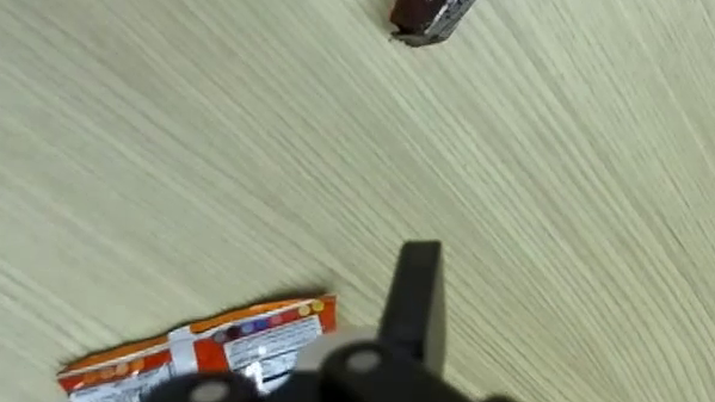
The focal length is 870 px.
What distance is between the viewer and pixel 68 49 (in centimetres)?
35.3

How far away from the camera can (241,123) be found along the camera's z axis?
381mm

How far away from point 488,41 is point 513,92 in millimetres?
30

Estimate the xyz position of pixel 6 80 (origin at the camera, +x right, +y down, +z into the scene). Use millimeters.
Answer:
(-129, -46, 355)

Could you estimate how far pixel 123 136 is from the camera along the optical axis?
374 millimetres

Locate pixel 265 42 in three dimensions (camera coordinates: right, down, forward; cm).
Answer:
(-3.6, -6.5, 36.7)

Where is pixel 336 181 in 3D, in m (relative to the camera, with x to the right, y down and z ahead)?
(-0.009, -0.009, 0.404)

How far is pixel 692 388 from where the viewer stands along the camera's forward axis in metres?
0.529

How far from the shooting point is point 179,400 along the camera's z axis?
11.1 cm

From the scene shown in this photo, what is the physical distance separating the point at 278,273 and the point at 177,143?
8.1 centimetres

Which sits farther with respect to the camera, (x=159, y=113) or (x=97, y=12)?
(x=159, y=113)

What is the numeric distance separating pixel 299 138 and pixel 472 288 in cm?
12.7

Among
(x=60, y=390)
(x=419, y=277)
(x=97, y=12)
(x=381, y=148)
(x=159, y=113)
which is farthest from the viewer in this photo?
(x=60, y=390)

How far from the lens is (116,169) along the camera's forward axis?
381 mm

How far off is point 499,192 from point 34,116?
20.4 cm

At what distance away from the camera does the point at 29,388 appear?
42.3 centimetres

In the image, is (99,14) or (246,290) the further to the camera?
(246,290)

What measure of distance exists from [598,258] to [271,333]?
17.6 cm

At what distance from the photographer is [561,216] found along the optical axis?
44.1 cm

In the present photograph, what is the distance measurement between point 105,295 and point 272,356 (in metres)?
0.077

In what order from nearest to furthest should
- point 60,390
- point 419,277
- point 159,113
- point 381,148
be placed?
point 419,277 < point 159,113 < point 381,148 < point 60,390

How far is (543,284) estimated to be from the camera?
46.1 centimetres

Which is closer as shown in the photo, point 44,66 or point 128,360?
point 44,66
